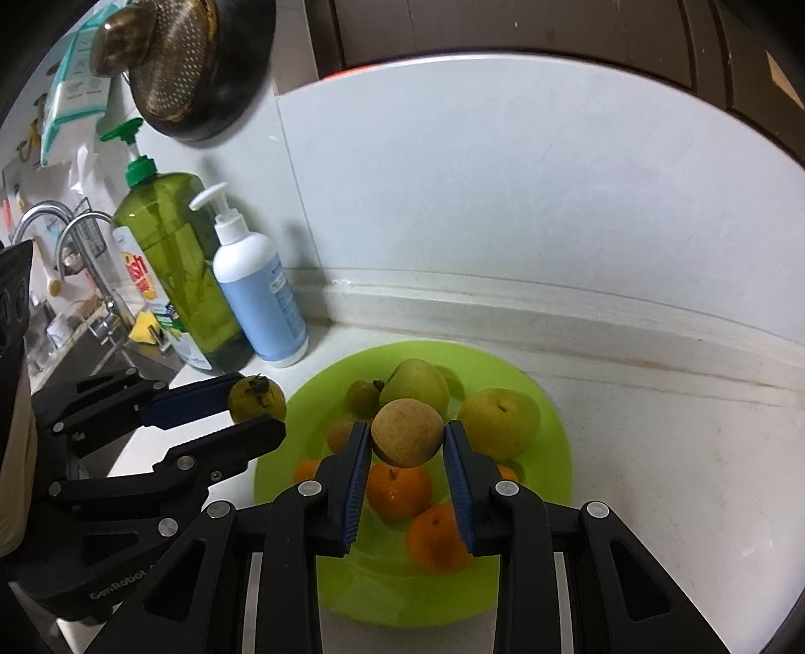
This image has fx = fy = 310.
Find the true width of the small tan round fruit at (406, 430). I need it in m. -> 0.027
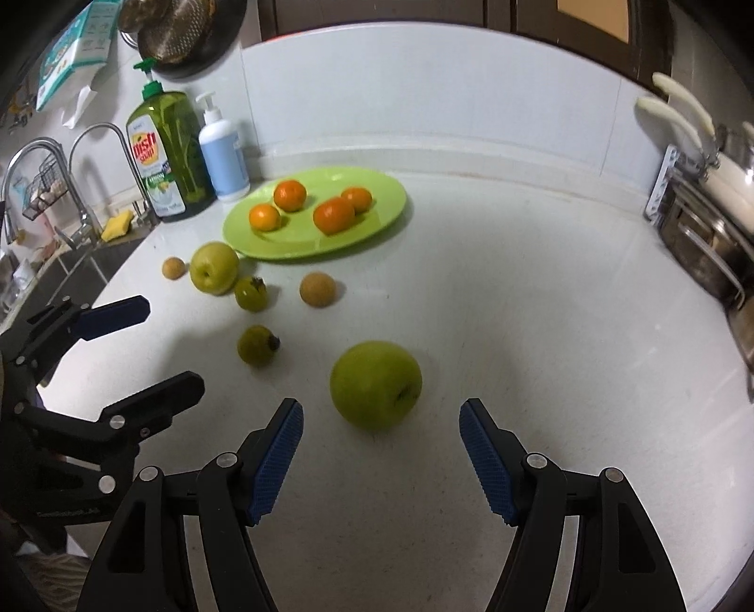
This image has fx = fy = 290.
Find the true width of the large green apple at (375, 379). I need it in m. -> 0.045
